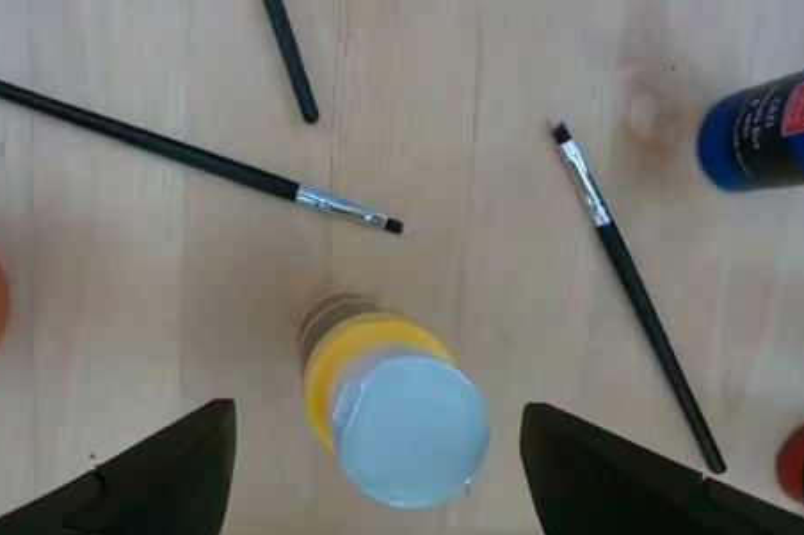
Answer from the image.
Q1. Gripper fingertips — closer to the yellow paint bottle at (395, 406) or the blue bottle at (794, 132)? Answer in a sentence.
A1. From the fingertips, the nearer of the yellow paint bottle at (395, 406) and the blue bottle at (794, 132) is the yellow paint bottle.

Q2. What two moves in the plane normal to the approach direction would put the TCP in line with the thin dark-handled paintbrush at (573, 157)? Answer in a sentence.
A2. The end effector points straight at the thin dark-handled paintbrush at (573, 157) after shifting 7.2cm right and 4.3cm up.

Q3. I need the approach-axis distance from the fingertips to the thin dark-handled paintbrush at (573, 157). Answer in a sentence.
A3. The gripper's remaining advance to be level with the thin dark-handled paintbrush at (573, 157) is 10.1cm.

